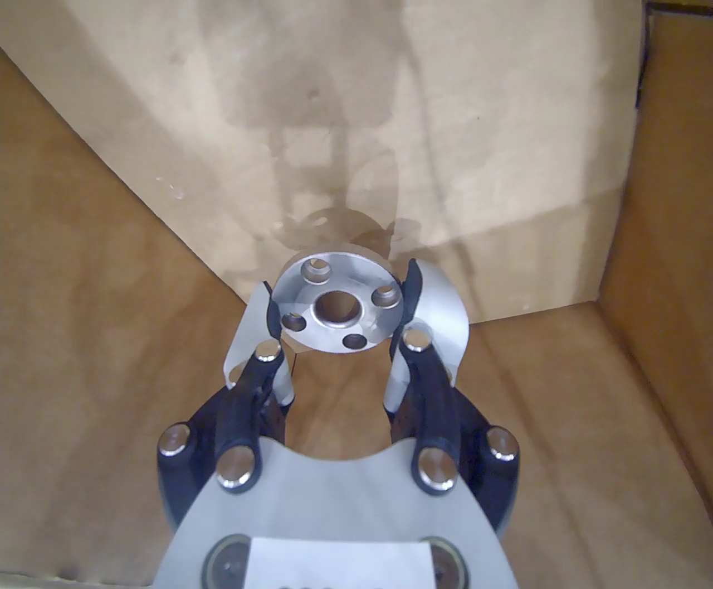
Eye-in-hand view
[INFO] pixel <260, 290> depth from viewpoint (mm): 115
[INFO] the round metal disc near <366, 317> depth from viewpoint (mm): 114
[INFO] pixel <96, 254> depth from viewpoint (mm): 113
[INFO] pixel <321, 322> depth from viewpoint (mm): 116
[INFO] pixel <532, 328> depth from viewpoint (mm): 164
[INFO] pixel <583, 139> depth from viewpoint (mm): 96
